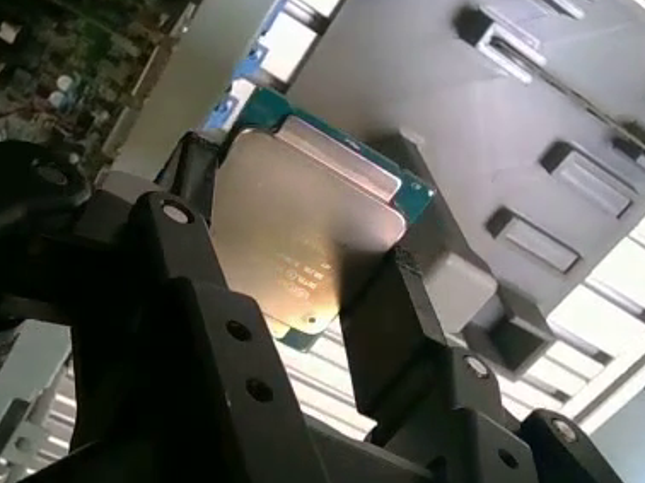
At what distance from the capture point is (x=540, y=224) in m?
0.404

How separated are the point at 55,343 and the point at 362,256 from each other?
12.7 centimetres

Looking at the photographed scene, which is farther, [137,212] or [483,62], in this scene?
[483,62]

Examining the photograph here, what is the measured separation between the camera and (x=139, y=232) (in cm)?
10.4

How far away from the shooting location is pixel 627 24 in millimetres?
353

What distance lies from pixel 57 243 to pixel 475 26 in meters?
0.288

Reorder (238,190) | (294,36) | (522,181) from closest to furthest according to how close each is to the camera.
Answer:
(238,190), (294,36), (522,181)

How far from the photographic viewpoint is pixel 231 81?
0.183 metres

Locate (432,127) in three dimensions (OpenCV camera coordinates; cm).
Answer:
(5.9, -6.2, 37.0)

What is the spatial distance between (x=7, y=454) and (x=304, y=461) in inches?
9.37

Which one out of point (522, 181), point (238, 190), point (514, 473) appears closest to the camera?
point (514, 473)

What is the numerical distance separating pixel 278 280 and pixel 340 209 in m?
0.022

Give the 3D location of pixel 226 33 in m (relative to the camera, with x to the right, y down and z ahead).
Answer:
(-0.025, -0.054, 0.175)

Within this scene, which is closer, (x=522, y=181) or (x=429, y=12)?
(x=429, y=12)

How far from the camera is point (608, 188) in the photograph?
1.273 feet

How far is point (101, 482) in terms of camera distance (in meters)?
0.068

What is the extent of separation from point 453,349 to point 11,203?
7.8cm

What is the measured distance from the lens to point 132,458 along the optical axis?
0.073 metres

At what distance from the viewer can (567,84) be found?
0.365 metres

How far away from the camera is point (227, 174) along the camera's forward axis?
0.136m

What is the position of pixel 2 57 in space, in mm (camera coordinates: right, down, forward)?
(-149, -86, 303)

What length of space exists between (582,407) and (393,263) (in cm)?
39.4

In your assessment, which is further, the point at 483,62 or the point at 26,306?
the point at 483,62
